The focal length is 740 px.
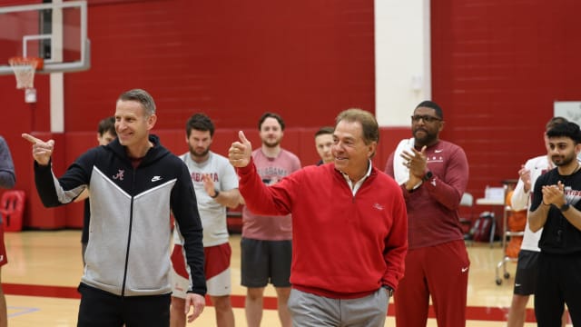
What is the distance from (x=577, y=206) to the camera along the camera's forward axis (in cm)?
489

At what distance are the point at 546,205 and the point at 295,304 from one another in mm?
2126

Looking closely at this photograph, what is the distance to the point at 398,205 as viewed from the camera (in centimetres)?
396

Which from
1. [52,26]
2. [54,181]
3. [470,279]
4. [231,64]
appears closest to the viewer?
[54,181]

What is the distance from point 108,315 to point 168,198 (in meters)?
0.67

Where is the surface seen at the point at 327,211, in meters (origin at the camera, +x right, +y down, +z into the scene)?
(0.19, 0.24, 3.81)

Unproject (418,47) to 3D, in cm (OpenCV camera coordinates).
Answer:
(240, -216, 1389)

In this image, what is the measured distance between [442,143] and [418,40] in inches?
351

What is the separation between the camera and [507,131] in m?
14.0

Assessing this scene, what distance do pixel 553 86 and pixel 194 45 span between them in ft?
24.0

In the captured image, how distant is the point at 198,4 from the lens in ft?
52.0

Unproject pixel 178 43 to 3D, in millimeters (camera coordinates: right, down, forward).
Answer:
(-2413, -2589, 15992)

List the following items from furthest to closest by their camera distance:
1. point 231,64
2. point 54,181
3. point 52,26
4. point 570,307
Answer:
point 231,64
point 52,26
point 570,307
point 54,181

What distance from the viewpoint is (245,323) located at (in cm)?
745

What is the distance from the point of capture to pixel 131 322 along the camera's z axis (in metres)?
3.86

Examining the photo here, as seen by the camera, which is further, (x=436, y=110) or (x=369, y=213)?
(x=436, y=110)

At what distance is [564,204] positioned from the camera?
15.7 ft

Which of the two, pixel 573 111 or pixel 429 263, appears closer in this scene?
pixel 429 263

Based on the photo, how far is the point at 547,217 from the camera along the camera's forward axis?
505cm

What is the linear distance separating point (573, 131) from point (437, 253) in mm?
1230

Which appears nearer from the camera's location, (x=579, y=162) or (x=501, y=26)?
(x=579, y=162)

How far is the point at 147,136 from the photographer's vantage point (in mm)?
3953

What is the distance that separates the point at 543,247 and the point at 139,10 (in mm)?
12905
